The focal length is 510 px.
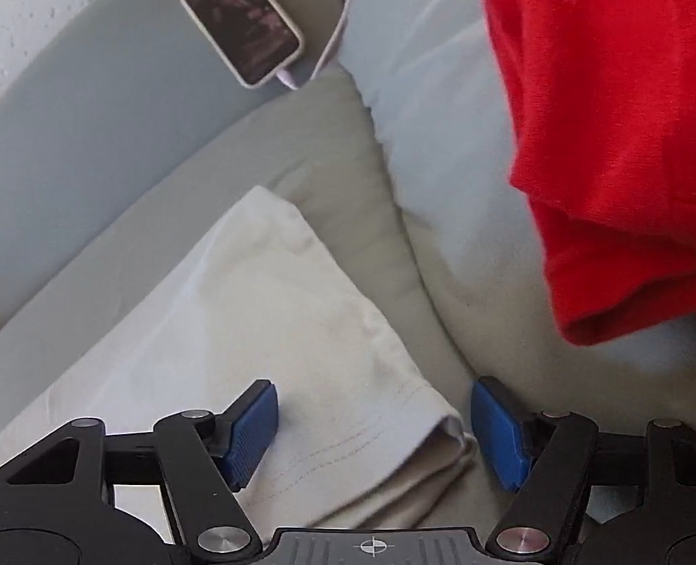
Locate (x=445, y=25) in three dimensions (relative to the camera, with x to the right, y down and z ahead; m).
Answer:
(0.052, -0.143, 0.252)

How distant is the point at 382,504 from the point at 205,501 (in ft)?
0.301

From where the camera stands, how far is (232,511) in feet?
0.215

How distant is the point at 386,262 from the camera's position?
243 mm

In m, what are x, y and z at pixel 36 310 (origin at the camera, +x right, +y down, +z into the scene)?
(-0.380, 0.034, 0.532)

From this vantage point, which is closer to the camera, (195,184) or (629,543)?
(629,543)

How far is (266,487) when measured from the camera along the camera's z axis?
16.5 centimetres

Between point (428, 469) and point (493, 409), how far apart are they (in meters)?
0.045

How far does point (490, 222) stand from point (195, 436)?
12.7 centimetres

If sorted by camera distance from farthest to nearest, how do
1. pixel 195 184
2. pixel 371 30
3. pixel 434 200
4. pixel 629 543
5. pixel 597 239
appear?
pixel 195 184, pixel 371 30, pixel 434 200, pixel 597 239, pixel 629 543

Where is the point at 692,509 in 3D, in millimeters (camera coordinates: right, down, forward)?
(49, 33, 55)

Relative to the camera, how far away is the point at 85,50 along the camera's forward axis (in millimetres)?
504

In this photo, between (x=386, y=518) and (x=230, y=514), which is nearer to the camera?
(x=230, y=514)

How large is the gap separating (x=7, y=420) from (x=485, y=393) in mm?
456

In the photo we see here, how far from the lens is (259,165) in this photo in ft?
1.335

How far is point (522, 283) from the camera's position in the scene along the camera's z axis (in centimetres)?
15.5

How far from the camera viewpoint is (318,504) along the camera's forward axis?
0.494 ft

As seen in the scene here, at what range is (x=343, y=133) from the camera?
1.219 feet

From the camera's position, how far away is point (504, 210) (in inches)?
6.66

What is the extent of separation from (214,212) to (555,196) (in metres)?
0.337

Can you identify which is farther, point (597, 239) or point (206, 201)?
point (206, 201)

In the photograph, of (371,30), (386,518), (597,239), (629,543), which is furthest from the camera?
(371,30)

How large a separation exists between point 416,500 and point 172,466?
0.306 feet
